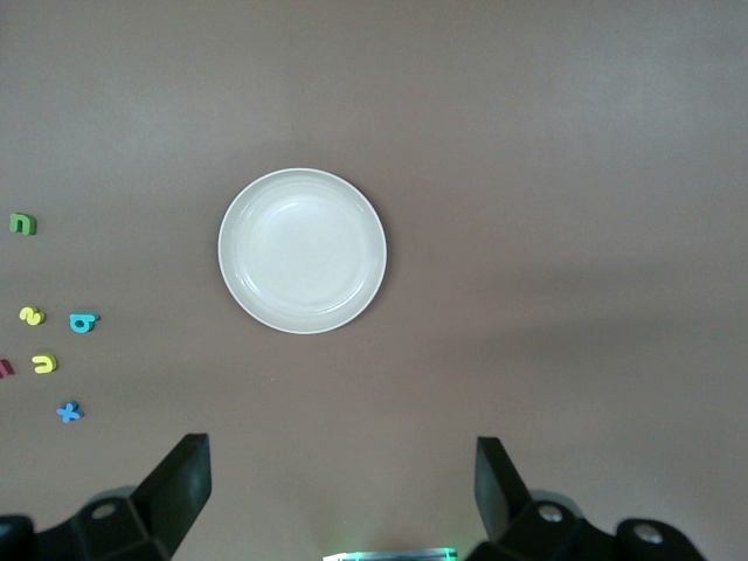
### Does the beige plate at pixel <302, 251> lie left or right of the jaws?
left

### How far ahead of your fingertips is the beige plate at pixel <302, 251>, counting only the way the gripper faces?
40.0 cm

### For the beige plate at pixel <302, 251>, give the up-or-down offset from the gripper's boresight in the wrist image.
up: 5.1 cm

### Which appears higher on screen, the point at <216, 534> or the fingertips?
the fingertips

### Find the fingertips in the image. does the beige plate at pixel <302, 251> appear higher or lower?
higher

